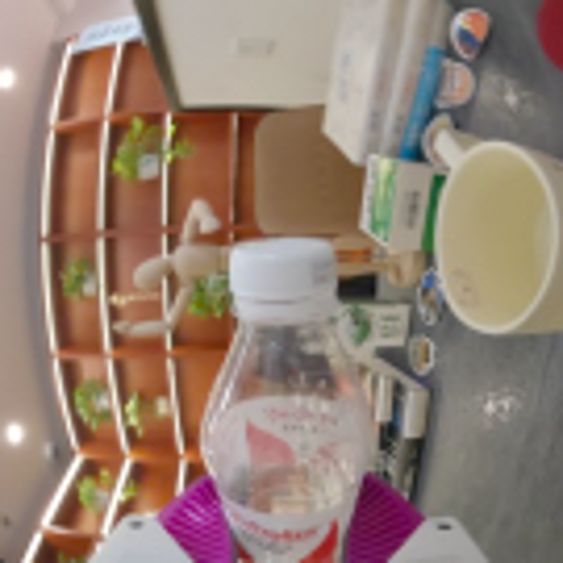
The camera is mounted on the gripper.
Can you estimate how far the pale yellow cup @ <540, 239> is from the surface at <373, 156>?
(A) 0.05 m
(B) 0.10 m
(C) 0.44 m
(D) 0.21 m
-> D
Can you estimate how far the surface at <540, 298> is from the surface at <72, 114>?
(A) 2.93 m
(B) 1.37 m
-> A
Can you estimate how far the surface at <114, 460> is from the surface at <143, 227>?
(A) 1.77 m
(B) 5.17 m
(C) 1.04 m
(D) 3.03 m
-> A
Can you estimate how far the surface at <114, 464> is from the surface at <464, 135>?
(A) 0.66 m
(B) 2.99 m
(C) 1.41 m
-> B
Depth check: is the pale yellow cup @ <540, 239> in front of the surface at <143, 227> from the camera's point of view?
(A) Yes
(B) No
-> A
